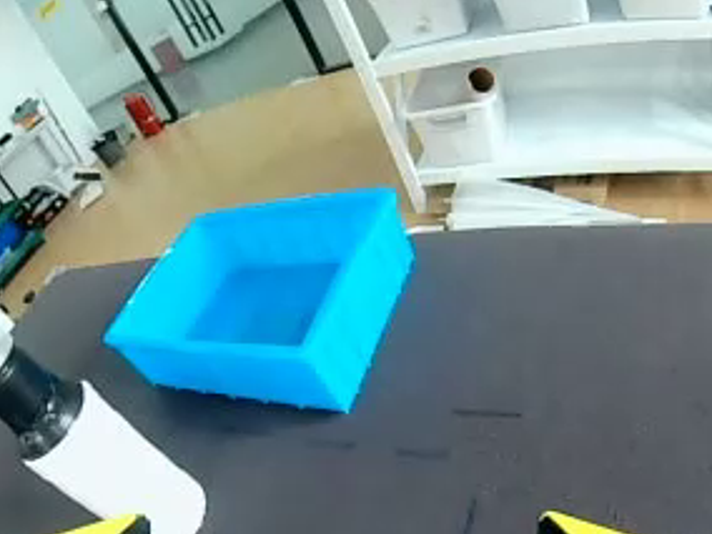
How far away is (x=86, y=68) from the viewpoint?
422.7 centimetres

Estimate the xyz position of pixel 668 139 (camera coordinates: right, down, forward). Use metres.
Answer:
(0.882, -0.396, 1.305)

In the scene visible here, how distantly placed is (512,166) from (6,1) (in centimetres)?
495.6

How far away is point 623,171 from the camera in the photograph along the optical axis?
1346mm

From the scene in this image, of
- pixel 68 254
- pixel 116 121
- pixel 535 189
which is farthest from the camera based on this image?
pixel 116 121

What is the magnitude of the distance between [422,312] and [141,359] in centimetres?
24.5

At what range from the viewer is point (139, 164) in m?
4.05

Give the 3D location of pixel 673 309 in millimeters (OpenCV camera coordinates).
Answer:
(213, 23, 312)

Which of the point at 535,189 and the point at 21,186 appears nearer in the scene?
the point at 535,189

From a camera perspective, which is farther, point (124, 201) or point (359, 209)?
point (124, 201)

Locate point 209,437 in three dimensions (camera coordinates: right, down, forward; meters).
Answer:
(-0.119, 0.135, 0.400)

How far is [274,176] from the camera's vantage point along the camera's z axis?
8.817ft

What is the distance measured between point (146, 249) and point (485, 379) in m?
2.68

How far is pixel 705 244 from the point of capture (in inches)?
13.44

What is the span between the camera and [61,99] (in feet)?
14.35

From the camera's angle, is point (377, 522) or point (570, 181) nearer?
point (377, 522)

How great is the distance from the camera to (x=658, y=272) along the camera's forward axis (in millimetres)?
338

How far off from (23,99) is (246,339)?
491.4 centimetres

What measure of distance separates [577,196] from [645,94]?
48.1 cm

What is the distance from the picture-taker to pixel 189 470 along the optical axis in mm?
380

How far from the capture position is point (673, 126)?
1336mm

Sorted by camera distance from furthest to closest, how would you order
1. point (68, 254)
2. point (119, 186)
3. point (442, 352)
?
point (119, 186) → point (68, 254) → point (442, 352)

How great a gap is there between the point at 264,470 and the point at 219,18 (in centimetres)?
397.2
